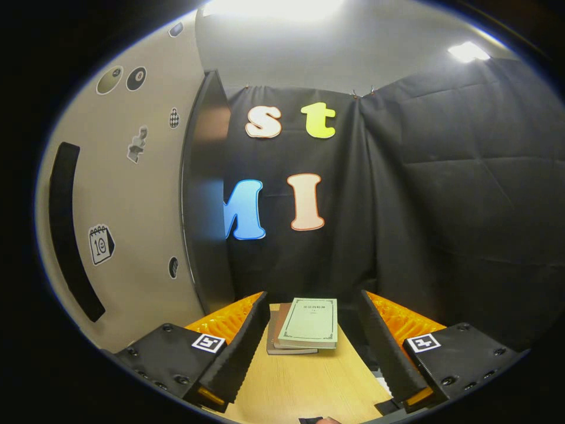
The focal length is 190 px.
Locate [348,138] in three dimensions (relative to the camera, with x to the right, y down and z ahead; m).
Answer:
(0.339, -0.458, 0.899)

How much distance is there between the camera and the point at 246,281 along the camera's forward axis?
0.87 m

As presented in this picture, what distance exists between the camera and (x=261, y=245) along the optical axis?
0.89 meters

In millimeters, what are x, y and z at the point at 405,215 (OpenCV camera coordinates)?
(514, 13, 667)

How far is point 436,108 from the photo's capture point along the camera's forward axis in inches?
18.78

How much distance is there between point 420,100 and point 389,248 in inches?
31.75

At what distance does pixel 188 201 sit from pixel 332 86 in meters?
1.19

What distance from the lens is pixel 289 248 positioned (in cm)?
89.1

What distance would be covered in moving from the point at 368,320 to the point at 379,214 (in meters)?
0.77

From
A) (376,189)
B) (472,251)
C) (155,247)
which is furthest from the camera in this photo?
(376,189)

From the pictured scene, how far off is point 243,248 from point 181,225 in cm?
54.3

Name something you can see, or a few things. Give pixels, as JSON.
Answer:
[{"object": "long black handle", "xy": [69, 235]}, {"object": "wooden table", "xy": [302, 383]}]

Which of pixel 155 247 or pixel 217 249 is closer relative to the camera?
pixel 155 247

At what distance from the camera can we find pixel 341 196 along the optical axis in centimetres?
89.7

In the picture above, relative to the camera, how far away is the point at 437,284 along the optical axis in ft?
1.66

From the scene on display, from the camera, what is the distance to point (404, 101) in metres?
0.61

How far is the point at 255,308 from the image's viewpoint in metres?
0.11
